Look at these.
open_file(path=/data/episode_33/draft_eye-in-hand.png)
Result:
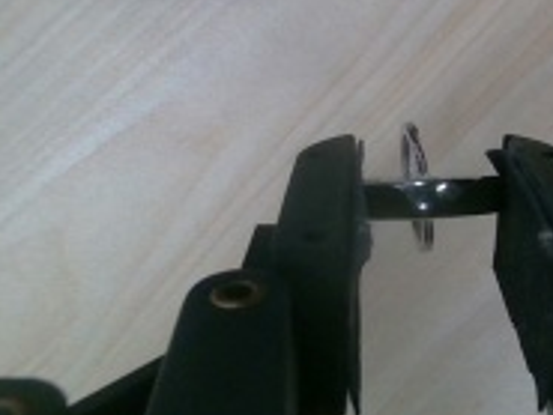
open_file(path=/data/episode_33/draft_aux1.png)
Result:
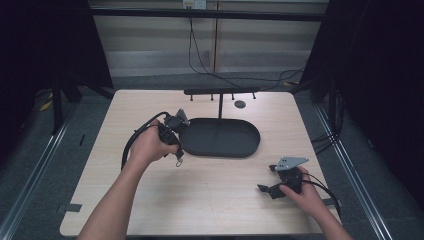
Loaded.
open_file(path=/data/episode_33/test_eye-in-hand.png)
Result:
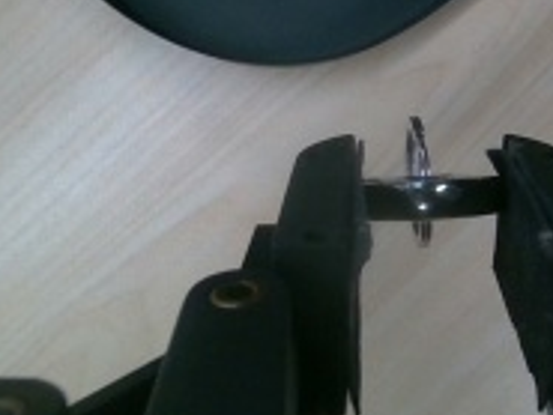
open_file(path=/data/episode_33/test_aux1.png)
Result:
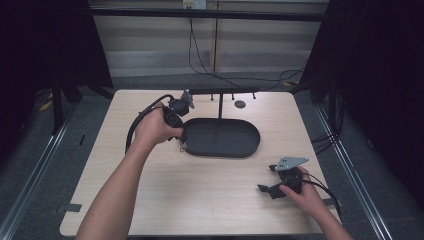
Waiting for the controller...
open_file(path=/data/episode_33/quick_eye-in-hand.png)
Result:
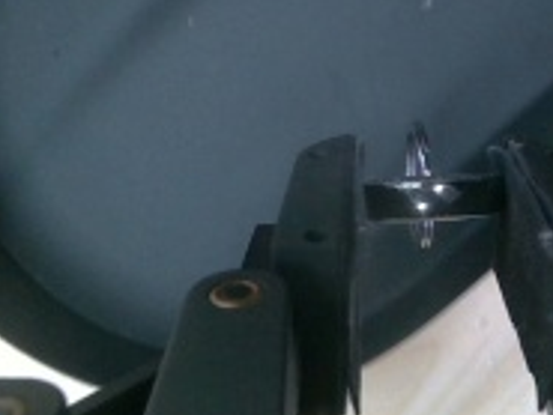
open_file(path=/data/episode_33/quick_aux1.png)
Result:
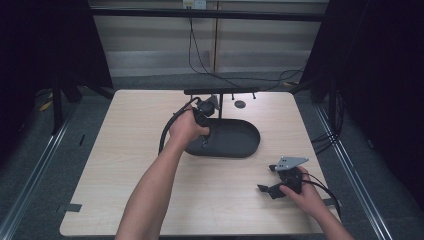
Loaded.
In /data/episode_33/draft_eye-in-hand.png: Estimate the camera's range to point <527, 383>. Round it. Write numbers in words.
twenty centimetres
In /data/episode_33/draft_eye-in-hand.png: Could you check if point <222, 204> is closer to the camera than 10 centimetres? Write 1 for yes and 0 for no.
0
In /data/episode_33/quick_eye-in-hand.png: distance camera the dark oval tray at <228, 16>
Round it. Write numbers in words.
eighteen centimetres
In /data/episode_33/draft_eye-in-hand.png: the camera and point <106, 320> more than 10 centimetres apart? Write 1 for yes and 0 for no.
1
